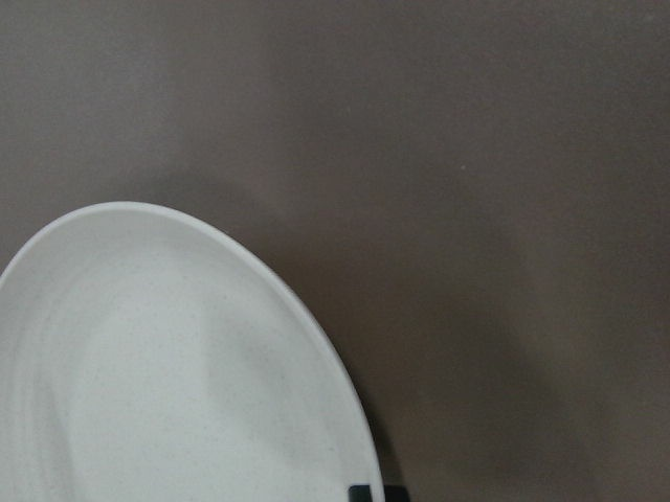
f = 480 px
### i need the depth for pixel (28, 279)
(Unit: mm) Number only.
212

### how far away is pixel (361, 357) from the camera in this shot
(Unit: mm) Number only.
179

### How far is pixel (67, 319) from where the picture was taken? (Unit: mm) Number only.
223

